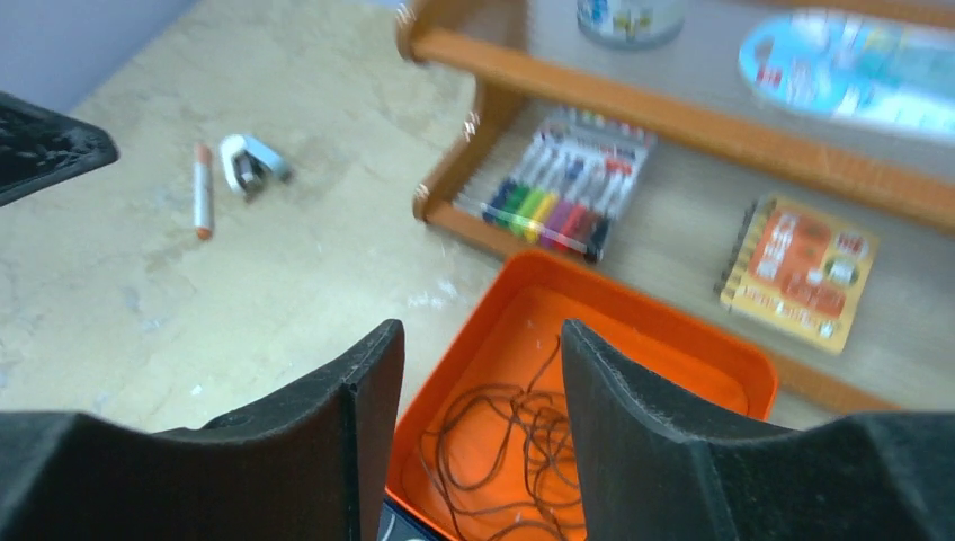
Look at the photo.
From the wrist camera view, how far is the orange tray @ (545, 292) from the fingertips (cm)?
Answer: ~24.1 cm
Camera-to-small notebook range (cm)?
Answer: ~33.6 cm
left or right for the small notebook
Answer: right
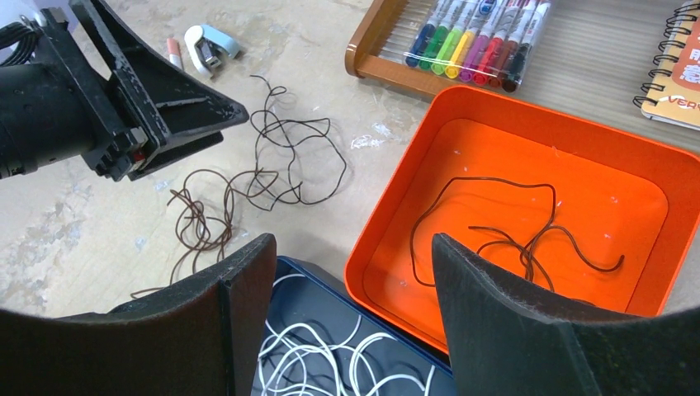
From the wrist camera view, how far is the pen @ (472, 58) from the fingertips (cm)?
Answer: ~22.8 cm
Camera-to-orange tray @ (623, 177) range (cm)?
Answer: ~27.5 cm
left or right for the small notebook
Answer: right
